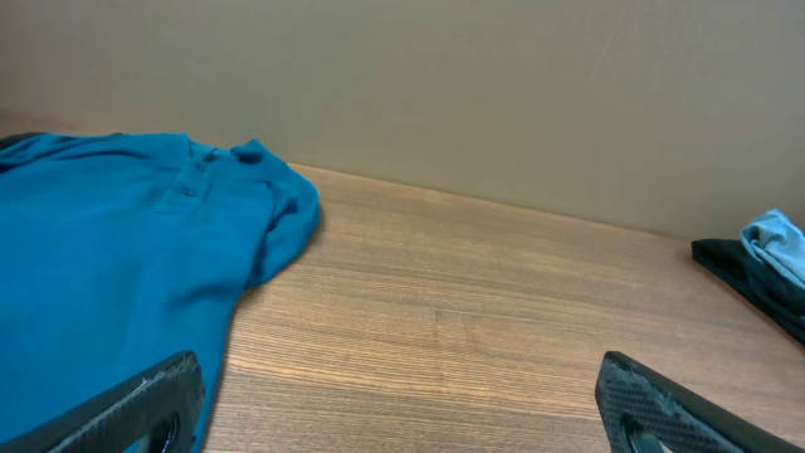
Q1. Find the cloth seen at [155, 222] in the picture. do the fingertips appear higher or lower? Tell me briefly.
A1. The fingertips are lower in the picture.

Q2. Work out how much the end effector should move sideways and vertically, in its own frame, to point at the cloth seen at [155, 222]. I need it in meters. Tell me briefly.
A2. It's 0.21 meters to the left and 0.08 meters down.

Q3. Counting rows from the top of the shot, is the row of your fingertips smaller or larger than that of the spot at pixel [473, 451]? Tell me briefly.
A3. The row number is smaller for the fingertips.

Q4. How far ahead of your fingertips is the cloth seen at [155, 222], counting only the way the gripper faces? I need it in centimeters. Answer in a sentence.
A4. Along the gripper's pointing direction, the cloth seen at [155, 222] lies ahead of the fingertips by 25 centimeters.

